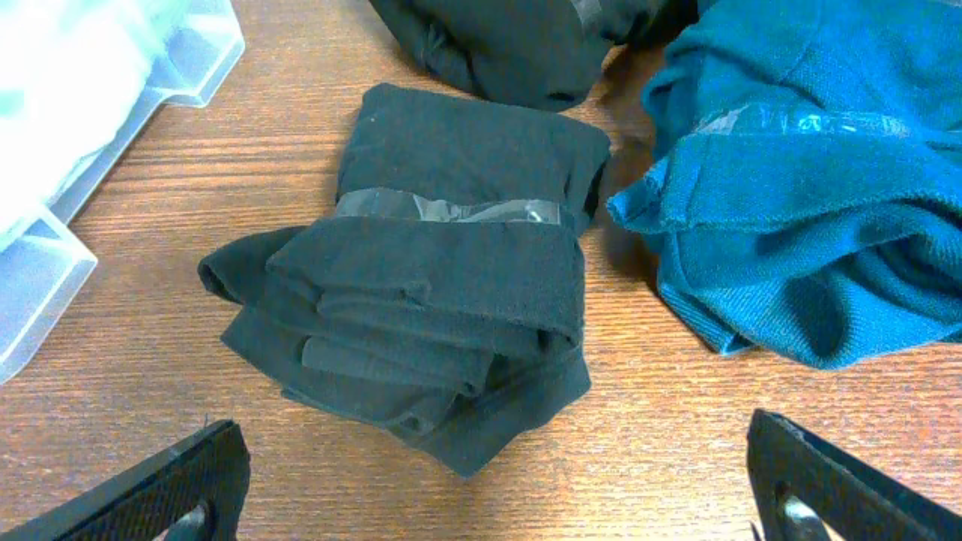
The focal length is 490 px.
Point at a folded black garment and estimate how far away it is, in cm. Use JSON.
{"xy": [438, 302], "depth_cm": 15.8}
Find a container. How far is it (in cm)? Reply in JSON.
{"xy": [90, 105], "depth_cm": 22.2}
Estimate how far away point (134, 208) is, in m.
0.242
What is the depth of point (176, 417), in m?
0.189
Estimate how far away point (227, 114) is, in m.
0.274
